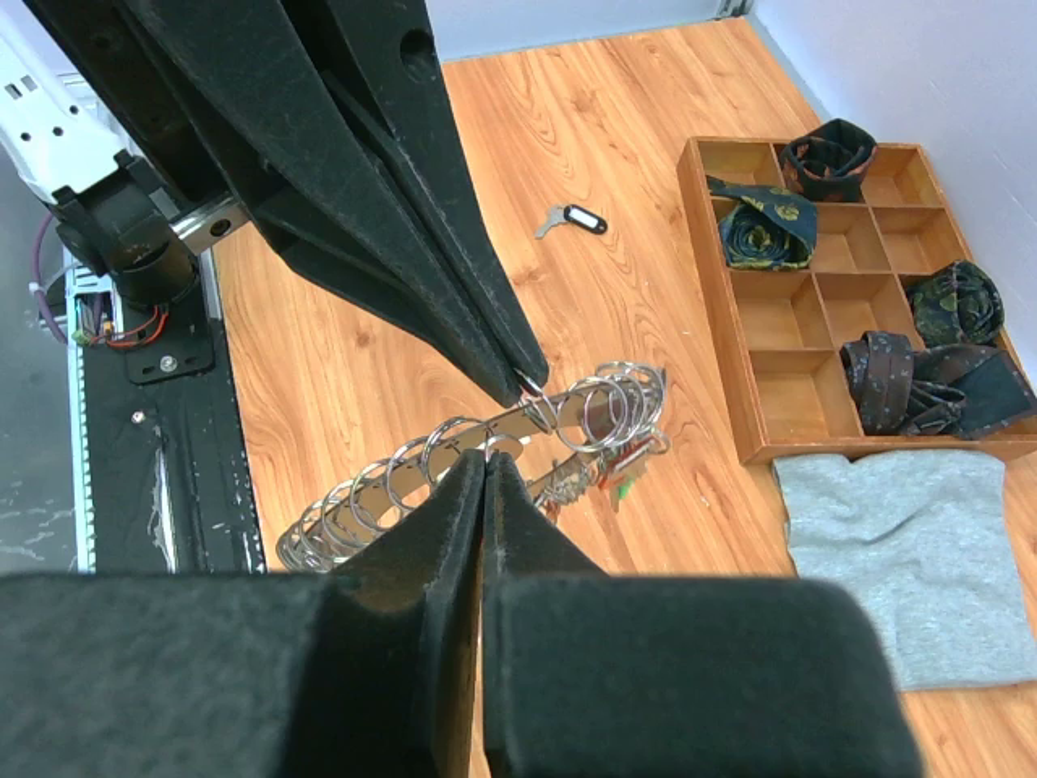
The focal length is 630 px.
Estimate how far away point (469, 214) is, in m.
0.14
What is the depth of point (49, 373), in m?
0.53
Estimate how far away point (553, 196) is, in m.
0.67
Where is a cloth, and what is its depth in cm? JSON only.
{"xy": [901, 527], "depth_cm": 50.5}
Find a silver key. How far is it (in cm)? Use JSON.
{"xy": [556, 218], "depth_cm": 65.4}
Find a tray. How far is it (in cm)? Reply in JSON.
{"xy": [780, 324], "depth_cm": 61.2}
